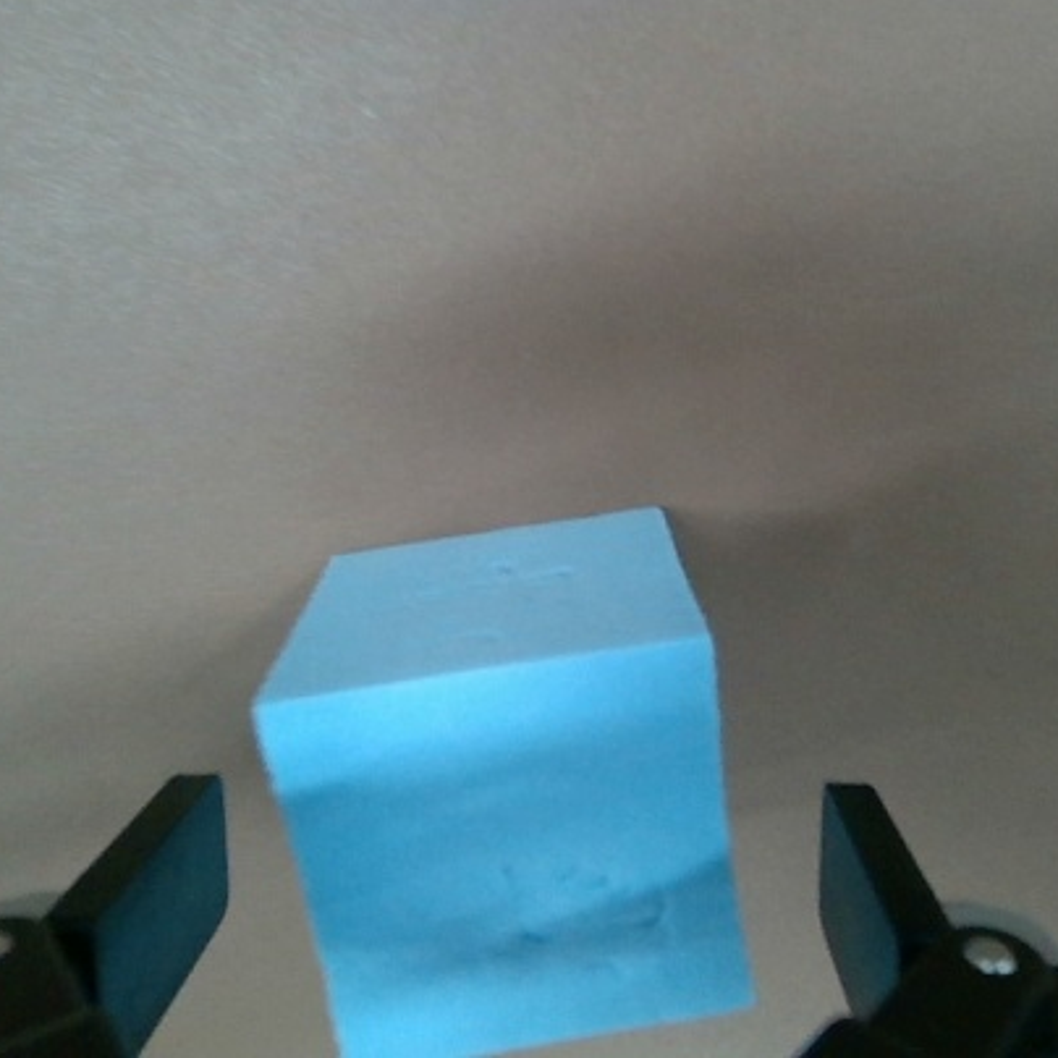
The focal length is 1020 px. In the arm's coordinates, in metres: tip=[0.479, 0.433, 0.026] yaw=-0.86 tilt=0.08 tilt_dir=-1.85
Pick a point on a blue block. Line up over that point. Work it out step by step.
Blue block: pixel (506, 792)
Where the gripper would land: (531, 802)
Error right in the picture ≈ -0.002 m
Error up in the picture ≈ 0.019 m
Picture right, in the arm's axes = (cos(yaw), sin(yaw)) = (cos(-0.86), sin(-0.86)) = (0.652, -0.758)
Picture up, in the arm's axes = (-sin(yaw), cos(yaw)) = (0.758, 0.652)
Move = error right × picture right + error up × picture up = -0.002 × (0.652, -0.758) + 0.019 × (0.758, 0.652) = (0.013, 0.014) m
Target = tip + move = (0.479, 0.433) + (0.013, 0.014) = (0.492, 0.447) m
Length of the move = √(0.013² + 0.014²) = 0.019 m
Lined up before the move (within 0.02 m)? 0.019 < 0.02, so yes
